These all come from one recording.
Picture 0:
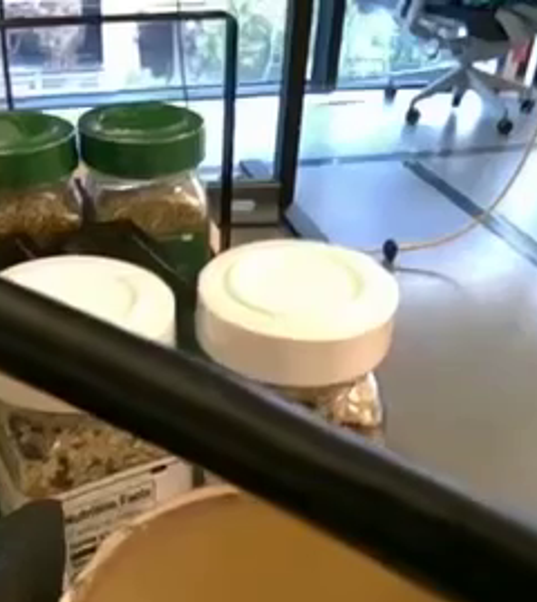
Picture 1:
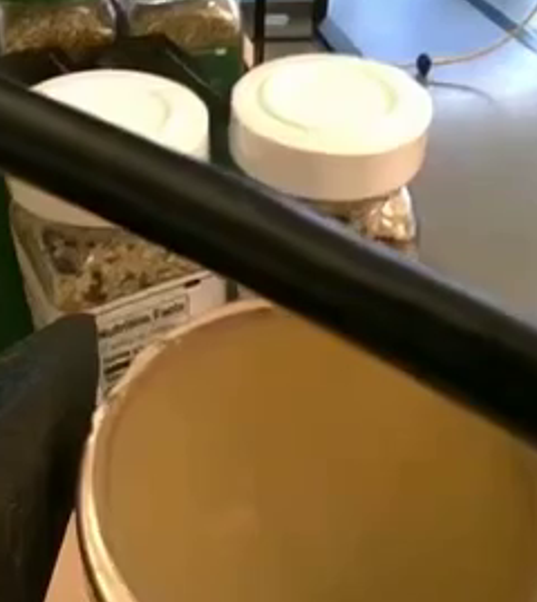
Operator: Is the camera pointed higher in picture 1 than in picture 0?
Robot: no
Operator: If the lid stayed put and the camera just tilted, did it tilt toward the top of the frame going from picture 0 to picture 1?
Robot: no
